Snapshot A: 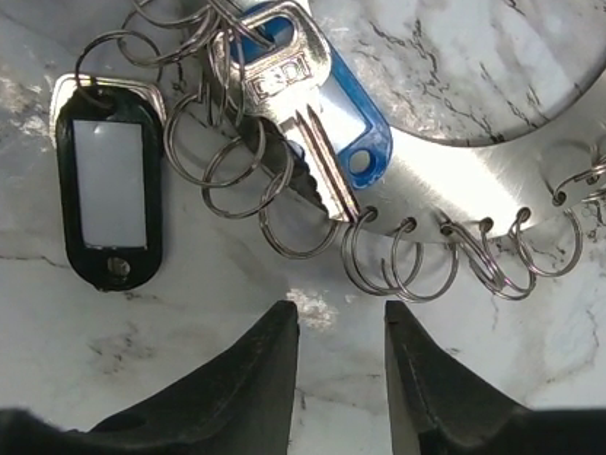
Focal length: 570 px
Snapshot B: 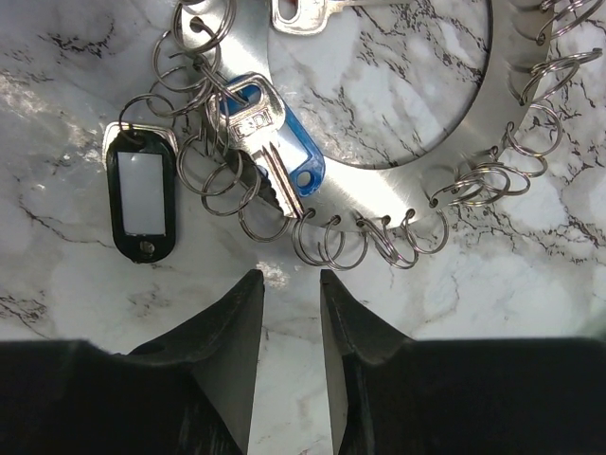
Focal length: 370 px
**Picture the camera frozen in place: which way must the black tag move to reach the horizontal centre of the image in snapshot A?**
Right

